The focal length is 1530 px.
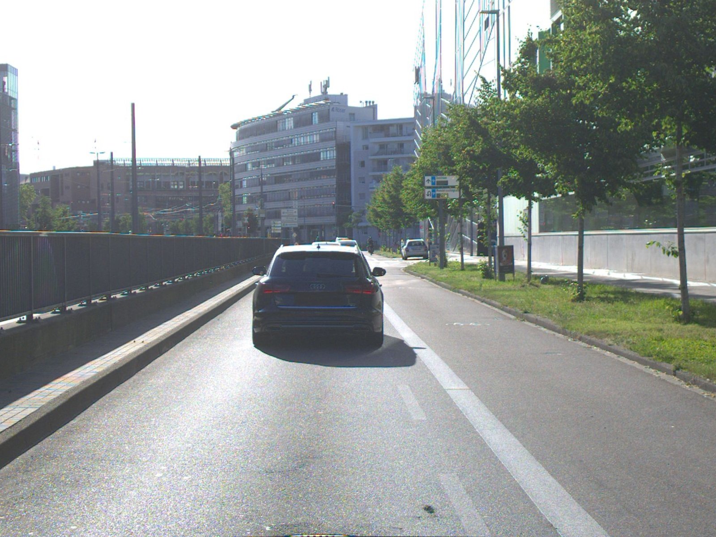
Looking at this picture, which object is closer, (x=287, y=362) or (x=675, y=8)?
(x=287, y=362)

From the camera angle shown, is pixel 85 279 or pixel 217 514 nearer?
pixel 217 514

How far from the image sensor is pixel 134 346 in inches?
743

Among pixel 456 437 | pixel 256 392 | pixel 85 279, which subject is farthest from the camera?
pixel 85 279

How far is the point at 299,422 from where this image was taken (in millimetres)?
12670

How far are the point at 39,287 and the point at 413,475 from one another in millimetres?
7982

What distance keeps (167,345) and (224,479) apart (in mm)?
9857

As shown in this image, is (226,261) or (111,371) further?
(226,261)

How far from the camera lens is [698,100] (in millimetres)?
22822

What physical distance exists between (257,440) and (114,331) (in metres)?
10.2

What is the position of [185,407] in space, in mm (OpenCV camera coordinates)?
(-1530, 1233, 13628)

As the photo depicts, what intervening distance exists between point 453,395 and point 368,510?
6.06 metres

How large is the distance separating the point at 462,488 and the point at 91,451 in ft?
9.91

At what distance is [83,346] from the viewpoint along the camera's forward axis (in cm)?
1872

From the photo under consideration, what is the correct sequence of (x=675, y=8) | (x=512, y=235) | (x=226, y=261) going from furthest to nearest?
(x=512, y=235) > (x=226, y=261) > (x=675, y=8)

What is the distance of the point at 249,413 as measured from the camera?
13316 millimetres

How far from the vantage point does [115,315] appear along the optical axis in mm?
21388

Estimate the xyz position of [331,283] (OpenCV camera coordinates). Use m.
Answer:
(-0.35, 0.20, 20.26)

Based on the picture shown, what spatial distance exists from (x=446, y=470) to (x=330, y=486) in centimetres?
104

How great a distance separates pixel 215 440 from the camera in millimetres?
11496

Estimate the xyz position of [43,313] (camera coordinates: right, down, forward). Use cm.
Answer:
(-355, 51, 1725)

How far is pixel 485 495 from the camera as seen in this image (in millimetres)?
9185

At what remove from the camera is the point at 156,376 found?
16.7 m
